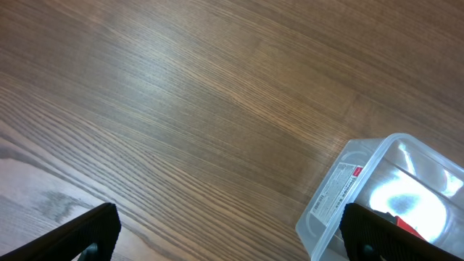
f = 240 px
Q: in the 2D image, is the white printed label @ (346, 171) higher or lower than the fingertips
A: Higher
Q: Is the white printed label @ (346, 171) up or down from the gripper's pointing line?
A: Down
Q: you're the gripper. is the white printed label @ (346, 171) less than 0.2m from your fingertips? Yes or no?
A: No
